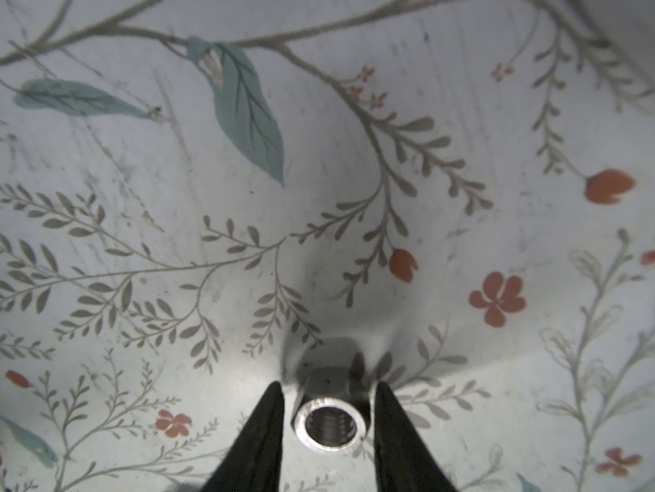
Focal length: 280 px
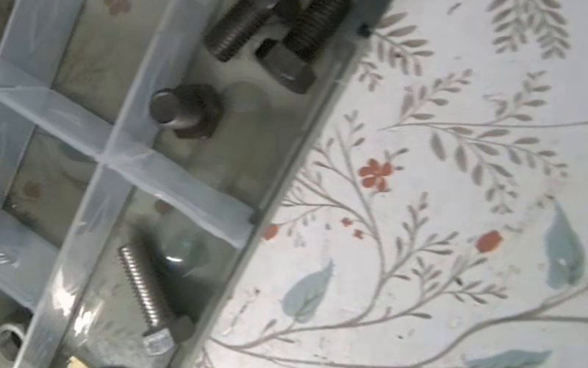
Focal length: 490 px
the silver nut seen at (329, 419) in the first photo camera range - 95 millimetres
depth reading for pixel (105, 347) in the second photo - 258 millimetres
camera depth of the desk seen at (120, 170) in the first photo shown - 83 millimetres
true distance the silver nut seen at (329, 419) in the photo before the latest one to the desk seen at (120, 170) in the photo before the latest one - 99 millimetres
